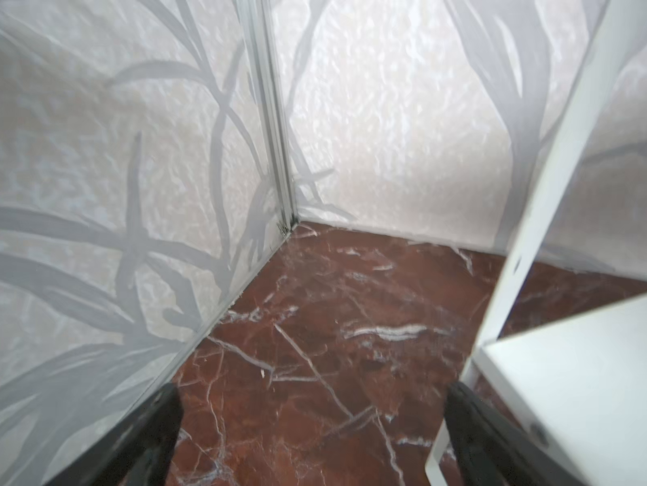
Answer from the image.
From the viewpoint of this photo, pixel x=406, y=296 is 378mm away.
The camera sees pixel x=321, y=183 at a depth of 533mm.
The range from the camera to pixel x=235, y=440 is 255mm.
